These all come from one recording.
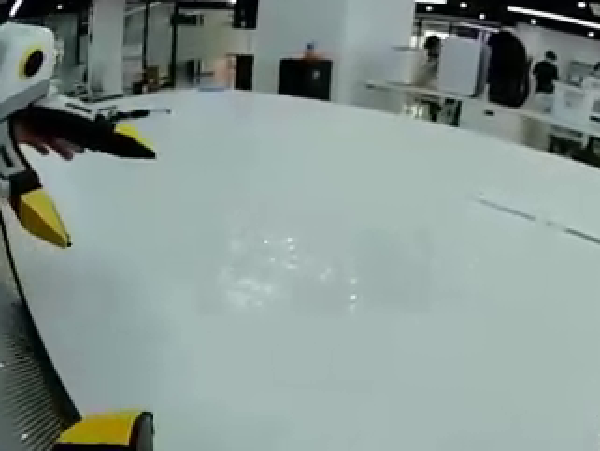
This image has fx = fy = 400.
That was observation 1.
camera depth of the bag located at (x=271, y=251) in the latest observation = 0.41 meters
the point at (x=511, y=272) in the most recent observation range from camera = 0.38 meters
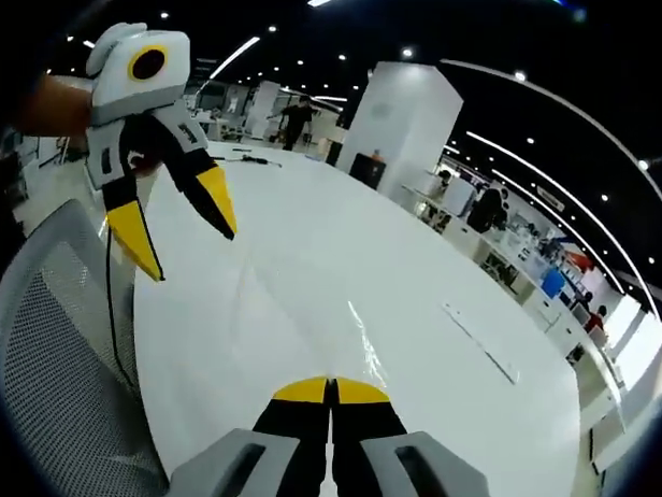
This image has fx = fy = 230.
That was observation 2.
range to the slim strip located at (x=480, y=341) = 0.42 meters
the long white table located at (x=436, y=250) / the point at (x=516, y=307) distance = 0.47 meters
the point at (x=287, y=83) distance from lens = 5.27 meters
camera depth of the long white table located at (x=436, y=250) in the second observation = 0.85 meters
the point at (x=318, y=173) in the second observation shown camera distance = 1.23 meters
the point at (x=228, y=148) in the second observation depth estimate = 1.13 meters
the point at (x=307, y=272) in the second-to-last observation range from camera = 0.38 meters
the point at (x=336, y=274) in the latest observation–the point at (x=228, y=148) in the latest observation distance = 1.11 meters
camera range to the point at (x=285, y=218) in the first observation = 0.49 meters
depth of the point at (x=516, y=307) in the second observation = 0.72 meters
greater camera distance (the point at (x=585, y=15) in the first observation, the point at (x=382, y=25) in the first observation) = the point at (x=585, y=15) in the first observation
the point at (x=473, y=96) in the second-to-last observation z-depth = 2.26 meters
